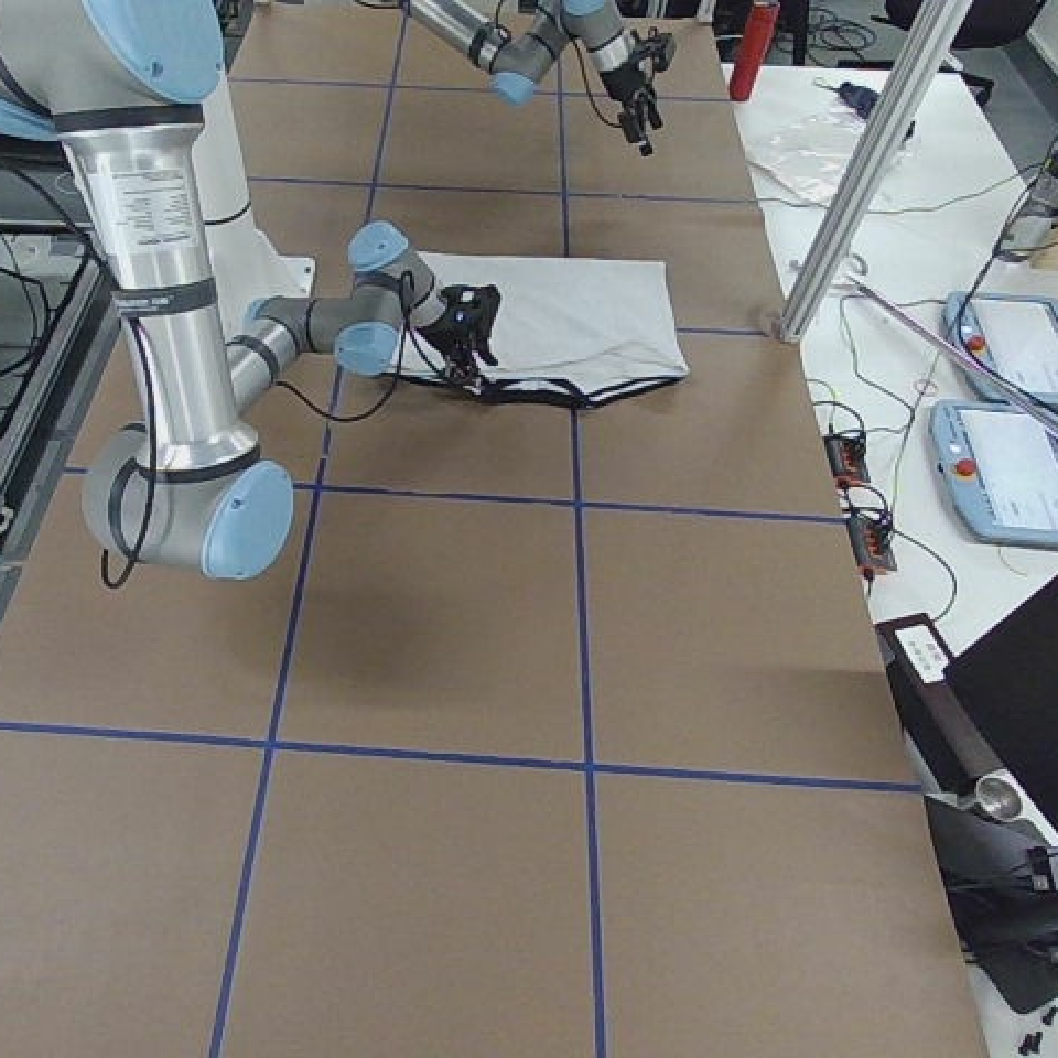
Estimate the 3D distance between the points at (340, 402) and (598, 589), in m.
0.528
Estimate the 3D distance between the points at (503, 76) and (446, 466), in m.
0.778
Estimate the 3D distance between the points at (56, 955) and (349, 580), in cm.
55.7
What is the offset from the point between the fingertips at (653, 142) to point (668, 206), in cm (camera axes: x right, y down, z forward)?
5.6, 9.0, 8.9
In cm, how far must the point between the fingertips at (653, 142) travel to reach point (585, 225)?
19.6
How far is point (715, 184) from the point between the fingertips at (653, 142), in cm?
22.1
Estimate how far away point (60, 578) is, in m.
1.157
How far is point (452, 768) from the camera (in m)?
1.006
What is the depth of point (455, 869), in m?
0.940
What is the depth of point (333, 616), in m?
1.127
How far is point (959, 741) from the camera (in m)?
1.062
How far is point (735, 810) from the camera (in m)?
0.978
